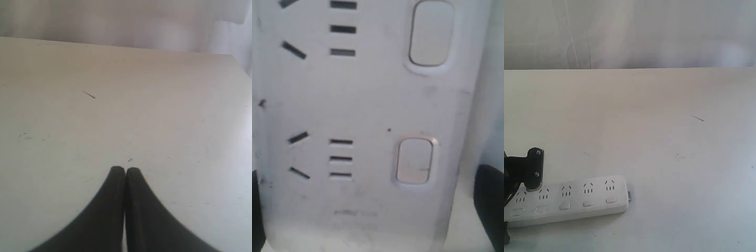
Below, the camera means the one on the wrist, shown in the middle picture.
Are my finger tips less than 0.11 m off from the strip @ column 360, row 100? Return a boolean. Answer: True
